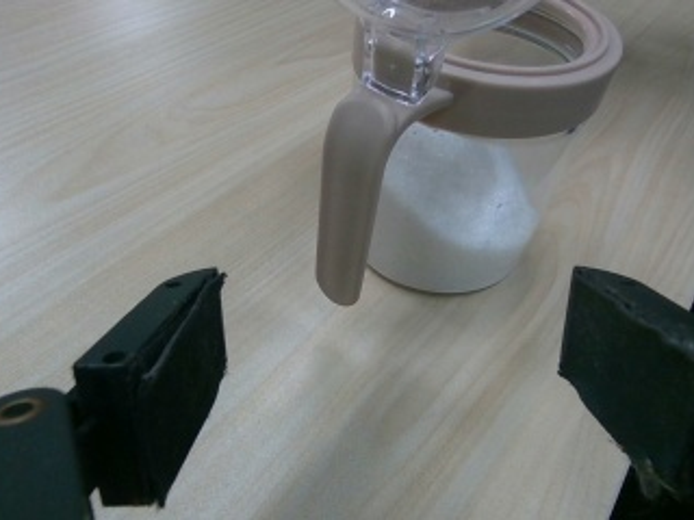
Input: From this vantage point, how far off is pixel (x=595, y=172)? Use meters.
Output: 0.241 metres
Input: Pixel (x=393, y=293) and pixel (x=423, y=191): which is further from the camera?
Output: pixel (x=393, y=293)
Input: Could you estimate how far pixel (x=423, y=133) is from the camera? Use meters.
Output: 0.134 metres
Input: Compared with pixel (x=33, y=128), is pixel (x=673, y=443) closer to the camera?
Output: yes
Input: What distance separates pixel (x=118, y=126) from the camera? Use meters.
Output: 0.244 metres
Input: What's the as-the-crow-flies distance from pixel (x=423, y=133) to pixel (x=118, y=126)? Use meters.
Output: 0.181 metres
